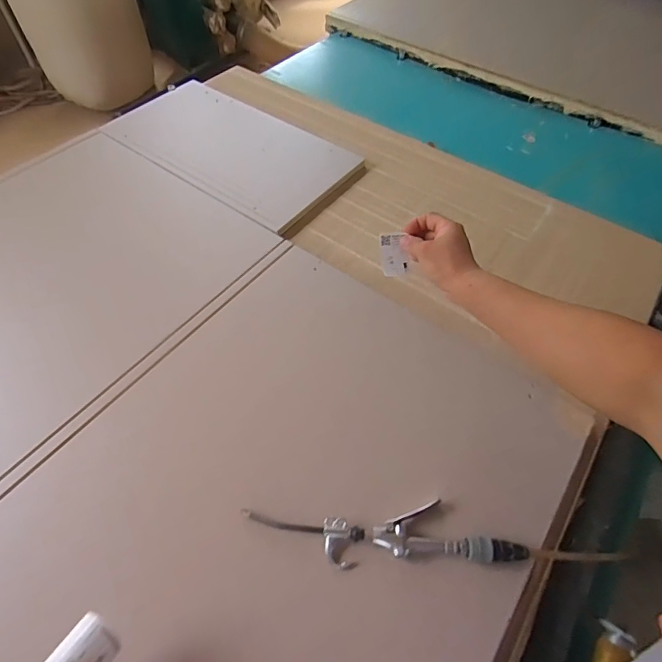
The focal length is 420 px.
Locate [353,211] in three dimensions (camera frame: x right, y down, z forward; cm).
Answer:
(4.7, -25.7, 90.1)

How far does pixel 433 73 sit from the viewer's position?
138.5 centimetres

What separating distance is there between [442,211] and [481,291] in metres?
0.505

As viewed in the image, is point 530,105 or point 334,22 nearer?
point 530,105

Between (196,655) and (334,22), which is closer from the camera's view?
(196,655)

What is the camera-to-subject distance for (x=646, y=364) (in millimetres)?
336

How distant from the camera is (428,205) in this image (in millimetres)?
915

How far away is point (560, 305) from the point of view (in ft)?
1.312

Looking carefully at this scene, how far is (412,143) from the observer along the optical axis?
3.432ft

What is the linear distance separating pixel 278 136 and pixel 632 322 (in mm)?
879

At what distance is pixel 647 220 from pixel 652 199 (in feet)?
0.158

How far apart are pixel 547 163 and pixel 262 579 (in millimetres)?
1222

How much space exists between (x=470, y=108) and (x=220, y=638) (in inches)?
58.66

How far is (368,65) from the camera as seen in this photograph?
1455 mm

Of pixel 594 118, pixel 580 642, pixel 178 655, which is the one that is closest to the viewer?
pixel 178 655

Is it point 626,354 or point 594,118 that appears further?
point 594,118

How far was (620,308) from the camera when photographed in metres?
0.783

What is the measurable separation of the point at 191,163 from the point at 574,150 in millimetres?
968

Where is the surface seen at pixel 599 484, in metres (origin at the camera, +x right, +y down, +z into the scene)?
(0.373, 0.213, 0.584)

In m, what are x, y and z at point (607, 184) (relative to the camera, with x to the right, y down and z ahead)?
(0.679, -0.360, 1.028)

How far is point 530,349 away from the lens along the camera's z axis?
445mm

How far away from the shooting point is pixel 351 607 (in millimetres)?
499

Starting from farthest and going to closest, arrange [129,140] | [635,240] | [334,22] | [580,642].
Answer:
[334,22] → [129,140] → [635,240] → [580,642]
